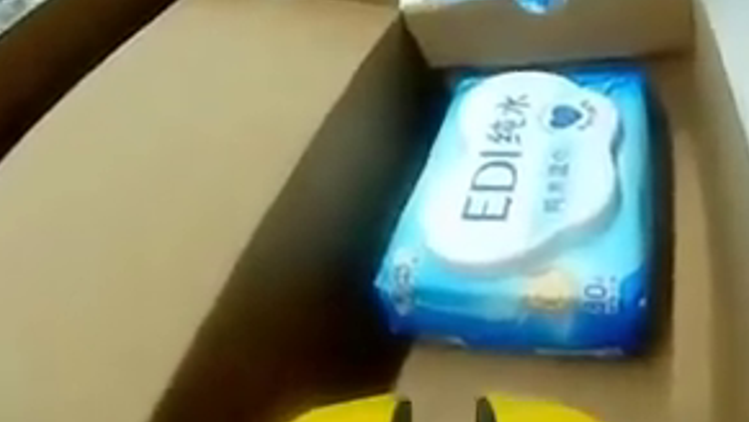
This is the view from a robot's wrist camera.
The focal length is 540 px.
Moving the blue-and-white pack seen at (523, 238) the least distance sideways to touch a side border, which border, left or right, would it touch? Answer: right
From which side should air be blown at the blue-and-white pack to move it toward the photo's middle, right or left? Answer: right
